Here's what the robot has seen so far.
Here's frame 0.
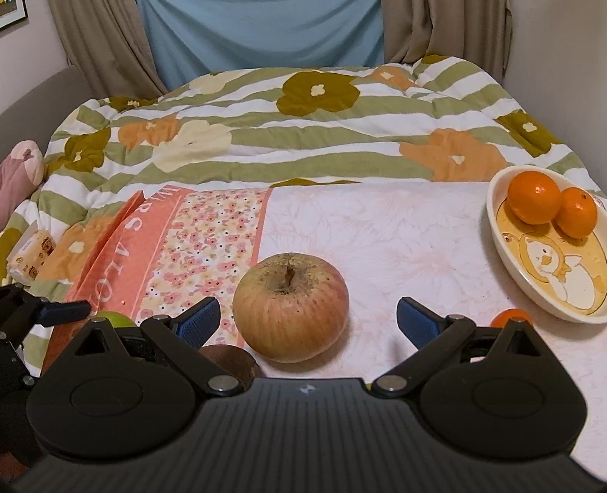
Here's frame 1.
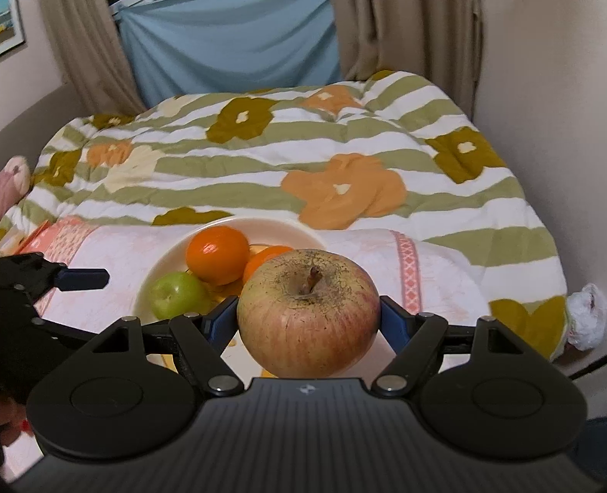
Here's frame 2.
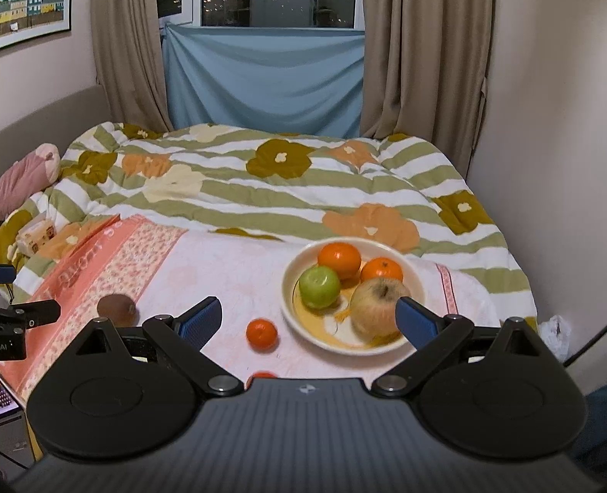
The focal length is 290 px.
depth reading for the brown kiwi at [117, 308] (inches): 12
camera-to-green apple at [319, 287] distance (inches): 14
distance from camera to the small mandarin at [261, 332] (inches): 12
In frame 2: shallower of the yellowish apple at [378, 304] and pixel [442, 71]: yellowish apple at [378, 304]
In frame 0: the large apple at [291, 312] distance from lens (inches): 6
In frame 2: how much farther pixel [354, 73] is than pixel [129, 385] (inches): 49
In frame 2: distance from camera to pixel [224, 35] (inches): 47
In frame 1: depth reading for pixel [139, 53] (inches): 44
